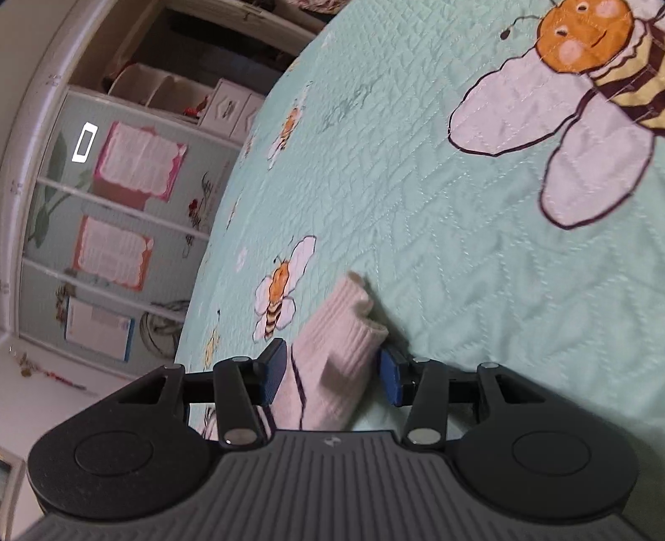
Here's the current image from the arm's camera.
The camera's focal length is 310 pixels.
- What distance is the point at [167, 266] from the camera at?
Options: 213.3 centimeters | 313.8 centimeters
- 213.3 centimeters
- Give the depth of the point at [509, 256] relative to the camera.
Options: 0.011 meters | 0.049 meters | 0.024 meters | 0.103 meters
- 0.103 meters
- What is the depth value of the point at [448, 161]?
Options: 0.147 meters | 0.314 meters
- 0.147 meters
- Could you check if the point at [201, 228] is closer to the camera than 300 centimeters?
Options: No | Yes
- Yes
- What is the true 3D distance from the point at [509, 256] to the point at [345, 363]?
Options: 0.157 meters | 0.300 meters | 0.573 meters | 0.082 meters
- 0.082 meters
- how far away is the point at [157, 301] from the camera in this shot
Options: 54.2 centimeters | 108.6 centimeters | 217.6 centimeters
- 217.6 centimeters
